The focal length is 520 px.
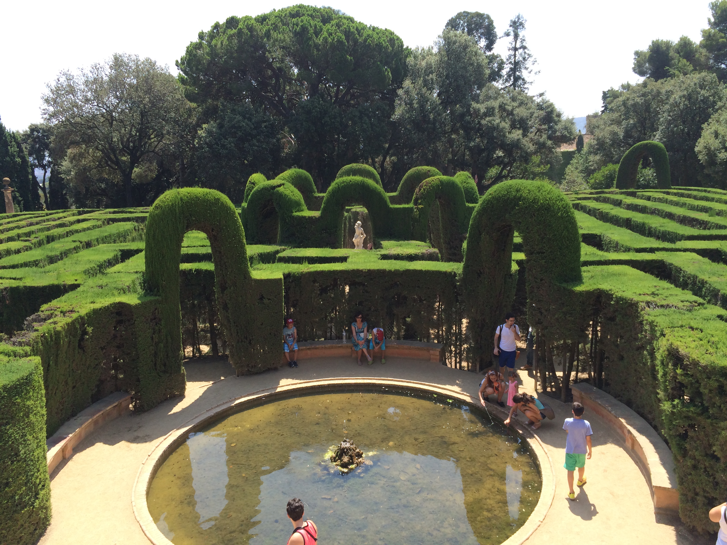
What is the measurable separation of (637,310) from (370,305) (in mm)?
6440

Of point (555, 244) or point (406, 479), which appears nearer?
point (406, 479)

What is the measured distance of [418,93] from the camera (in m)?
39.4

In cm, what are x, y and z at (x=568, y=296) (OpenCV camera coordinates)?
(415, 48, 1047)

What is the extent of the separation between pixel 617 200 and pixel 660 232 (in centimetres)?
1011

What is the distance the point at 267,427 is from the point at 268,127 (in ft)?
106

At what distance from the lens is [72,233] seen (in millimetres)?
23219

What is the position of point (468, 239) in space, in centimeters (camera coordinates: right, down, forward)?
(253, -80, 1241)

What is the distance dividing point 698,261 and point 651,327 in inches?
235

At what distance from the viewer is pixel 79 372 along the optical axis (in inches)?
389

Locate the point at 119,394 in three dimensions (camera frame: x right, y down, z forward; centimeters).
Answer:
(-510, 256, 1080)

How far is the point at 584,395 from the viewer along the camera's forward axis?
10344mm

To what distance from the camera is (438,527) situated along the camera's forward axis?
7.22 meters

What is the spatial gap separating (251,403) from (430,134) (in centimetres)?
3253

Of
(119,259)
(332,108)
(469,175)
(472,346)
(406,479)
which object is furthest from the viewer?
(332,108)

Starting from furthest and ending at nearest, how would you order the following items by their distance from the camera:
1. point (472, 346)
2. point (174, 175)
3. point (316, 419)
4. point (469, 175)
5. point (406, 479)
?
1. point (174, 175)
2. point (469, 175)
3. point (472, 346)
4. point (316, 419)
5. point (406, 479)

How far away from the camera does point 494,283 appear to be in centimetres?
1223

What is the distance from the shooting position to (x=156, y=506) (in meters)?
7.99

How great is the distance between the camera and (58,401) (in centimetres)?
924

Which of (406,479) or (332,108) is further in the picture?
(332,108)

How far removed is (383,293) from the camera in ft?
44.4

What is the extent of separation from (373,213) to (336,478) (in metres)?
13.9

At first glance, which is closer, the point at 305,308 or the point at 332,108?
the point at 305,308
